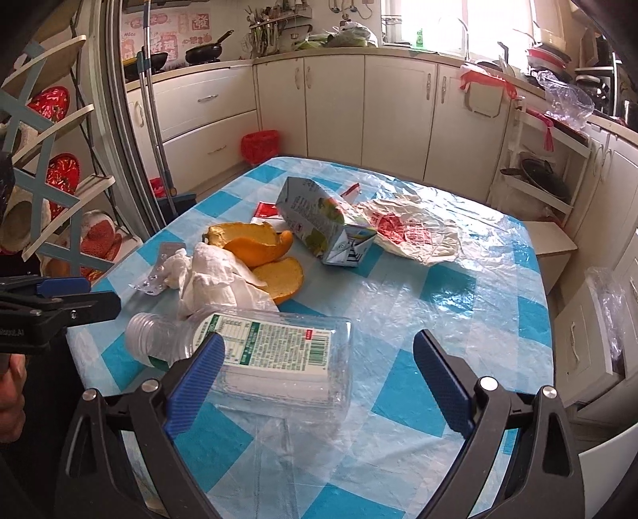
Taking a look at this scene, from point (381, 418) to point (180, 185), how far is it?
1412 mm

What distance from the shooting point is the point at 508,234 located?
0.917ft

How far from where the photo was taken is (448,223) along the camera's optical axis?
0.28 metres

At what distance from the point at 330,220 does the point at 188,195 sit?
2.787 ft

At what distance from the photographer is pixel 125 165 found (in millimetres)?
479

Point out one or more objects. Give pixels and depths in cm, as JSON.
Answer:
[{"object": "table", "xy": [459, 319], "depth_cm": 19.1}, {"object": "plastic bottle", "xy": [275, 355], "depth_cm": 11.7}]

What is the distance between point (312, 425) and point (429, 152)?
128.7 cm

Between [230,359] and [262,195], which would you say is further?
[262,195]

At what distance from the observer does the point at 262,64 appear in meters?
1.13

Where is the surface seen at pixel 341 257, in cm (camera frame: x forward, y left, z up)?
(22.7, -2.1, 0.9)

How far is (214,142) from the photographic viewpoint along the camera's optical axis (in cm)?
121.6

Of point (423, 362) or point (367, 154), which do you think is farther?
point (367, 154)

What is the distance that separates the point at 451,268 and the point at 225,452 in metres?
0.26

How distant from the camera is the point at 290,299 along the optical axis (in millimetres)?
216

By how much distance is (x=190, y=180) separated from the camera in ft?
3.92

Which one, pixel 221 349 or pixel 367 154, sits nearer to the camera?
pixel 221 349

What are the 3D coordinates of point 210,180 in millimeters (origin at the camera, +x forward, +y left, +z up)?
(1326, 658, 532)

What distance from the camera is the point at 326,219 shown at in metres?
0.23
